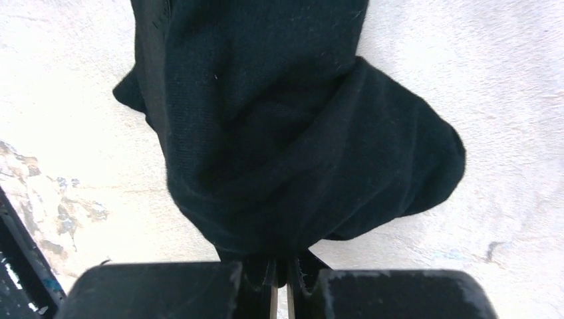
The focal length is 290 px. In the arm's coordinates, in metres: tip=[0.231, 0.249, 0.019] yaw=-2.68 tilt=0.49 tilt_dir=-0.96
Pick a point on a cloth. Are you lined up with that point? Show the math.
Cloth: at (312, 153)
Where the gripper would land: (284, 223)
Gap right in the picture ≈ 0.012 m
Gap up in the picture ≈ 0.050 m
Picture right, in the arm's axes = (cos(yaw), sin(yaw)) = (cos(-2.68), sin(-2.68)) = (-0.895, -0.445)
Picture up, in the arm's axes = (-sin(yaw), cos(yaw)) = (0.445, -0.895)
Move = gap right * picture right + gap up * picture up = 0.012 * (-0.895, -0.445) + 0.050 * (0.445, -0.895) = (0.012, -0.050) m
Target = tip + move = (0.231, 0.249) + (0.012, -0.050) = (0.243, 0.199) m
Distance to move = sqrt(0.012^2 + (-0.050)^2) = 0.051 m
Lined up (within 0.02 m)? 0.051 >= 0.02, so no
